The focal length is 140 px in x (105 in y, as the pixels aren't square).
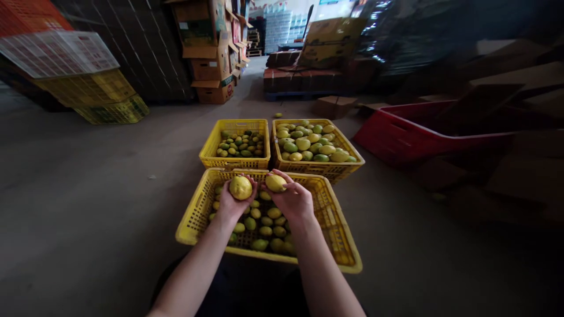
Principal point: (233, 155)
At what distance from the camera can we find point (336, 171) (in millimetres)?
668

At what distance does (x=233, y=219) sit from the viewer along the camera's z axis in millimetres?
300

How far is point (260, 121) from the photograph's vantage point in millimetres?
961

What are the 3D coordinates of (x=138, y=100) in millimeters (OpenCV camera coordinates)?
(-1109, -850, 1630)

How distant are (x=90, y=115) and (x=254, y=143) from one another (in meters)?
1.873

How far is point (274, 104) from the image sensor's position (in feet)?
5.579

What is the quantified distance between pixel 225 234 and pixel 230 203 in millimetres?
77

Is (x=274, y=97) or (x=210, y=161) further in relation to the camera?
(x=274, y=97)

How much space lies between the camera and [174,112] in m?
1.831

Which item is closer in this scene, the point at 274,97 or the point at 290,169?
the point at 290,169

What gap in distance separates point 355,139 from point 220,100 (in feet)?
4.935

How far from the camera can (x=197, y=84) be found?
1633 mm

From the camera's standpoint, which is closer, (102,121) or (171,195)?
(171,195)

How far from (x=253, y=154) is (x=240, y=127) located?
30.5 cm

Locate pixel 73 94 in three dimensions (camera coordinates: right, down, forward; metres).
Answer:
(-1.403, -0.712, 1.230)

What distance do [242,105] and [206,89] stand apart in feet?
1.624

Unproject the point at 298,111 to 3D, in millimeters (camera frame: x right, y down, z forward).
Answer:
(703, -627, 1516)

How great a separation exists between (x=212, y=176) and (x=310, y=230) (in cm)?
46.5

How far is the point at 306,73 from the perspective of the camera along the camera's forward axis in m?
1.540

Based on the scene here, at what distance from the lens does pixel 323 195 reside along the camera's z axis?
53.8cm

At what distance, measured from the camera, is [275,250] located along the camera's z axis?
1.768ft

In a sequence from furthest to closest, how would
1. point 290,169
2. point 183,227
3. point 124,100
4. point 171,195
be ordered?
1. point 124,100
2. point 171,195
3. point 290,169
4. point 183,227

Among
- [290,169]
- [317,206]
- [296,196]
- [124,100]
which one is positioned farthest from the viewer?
[124,100]
